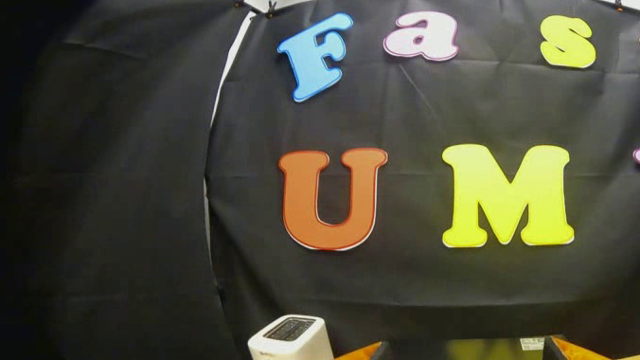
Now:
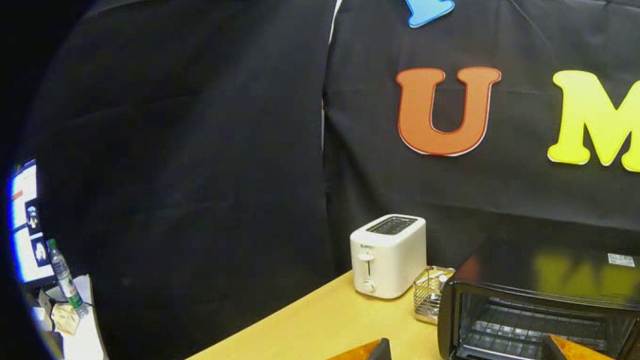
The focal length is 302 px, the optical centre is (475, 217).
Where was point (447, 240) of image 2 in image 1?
[351, 336]
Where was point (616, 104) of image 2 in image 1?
[510, 177]
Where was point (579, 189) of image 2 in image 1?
[480, 271]
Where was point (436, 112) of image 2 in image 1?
[322, 201]
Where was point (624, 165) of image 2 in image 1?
[524, 240]
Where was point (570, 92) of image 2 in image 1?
[461, 169]
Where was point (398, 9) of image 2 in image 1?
[284, 80]
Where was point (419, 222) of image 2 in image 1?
[318, 323]
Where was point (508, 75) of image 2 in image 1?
[395, 156]
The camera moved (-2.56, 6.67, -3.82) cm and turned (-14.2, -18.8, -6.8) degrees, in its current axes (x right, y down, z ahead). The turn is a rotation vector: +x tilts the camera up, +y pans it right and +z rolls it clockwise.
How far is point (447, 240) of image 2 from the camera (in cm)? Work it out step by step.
Match in image 1: (351, 336)
Lens distortion: too large to triangulate
Depth by eye ~ 85.3 cm
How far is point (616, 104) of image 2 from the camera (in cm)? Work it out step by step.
Match in image 1: (510, 177)
Lens distortion: too large to triangulate
Depth by eye ~ 68.6 cm
